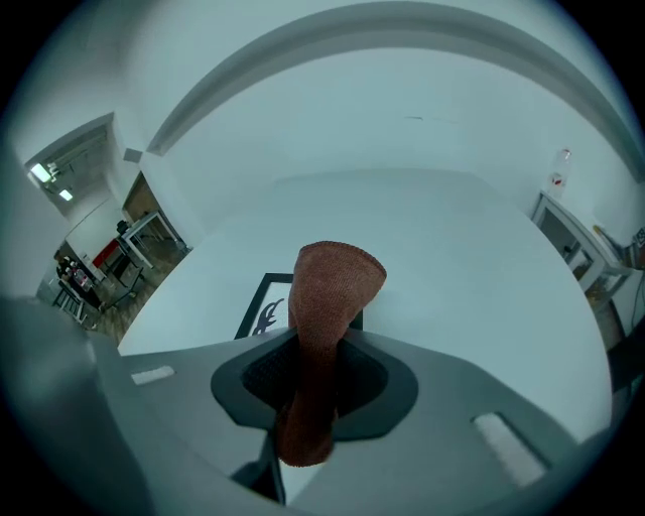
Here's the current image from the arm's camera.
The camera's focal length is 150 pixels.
Q: What is the depth value of the surface at <305, 180>?
A: Approximately 65.8 centimeters
Q: Is the surface at <307, 141> nearer the camera than the surface at <227, 225>, or is it the reverse?
A: The surface at <227, 225>
Q: Which one is closer up, the surface at <292, 145> or the surface at <228, 176>?
A: The surface at <292, 145>
Q: Tell which is farther away: the surface at <254, 205> or the surface at <207, 213>.
A: The surface at <207, 213>
Q: Could you tell me how far apart the surface at <207, 213> and the surface at <307, 141> really are?
A: Approximately 133.8 centimeters
